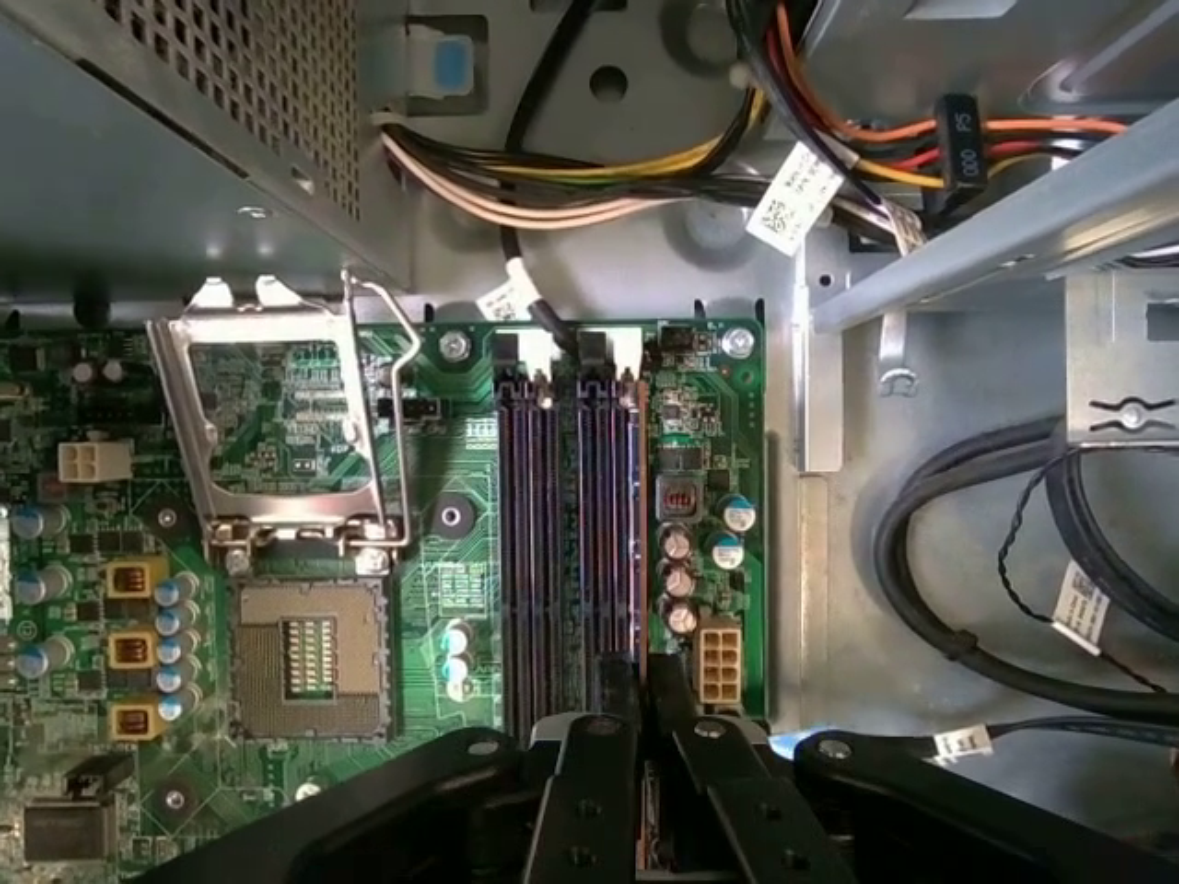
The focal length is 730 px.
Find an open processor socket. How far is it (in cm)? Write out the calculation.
Position in the image: (304, 652)
Endpoints: (308, 585), (311, 738)
Size in pixels = √((311 − 308)² + (738 − 585)²) = 153 px
Actual size ≈ 4.0 cm
Distance = focal length × actual size / size in pixels = 730 × 4.0 / 153 = 19.1 cm
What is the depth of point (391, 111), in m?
0.178
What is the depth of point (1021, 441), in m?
0.185
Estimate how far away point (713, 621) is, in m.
0.179
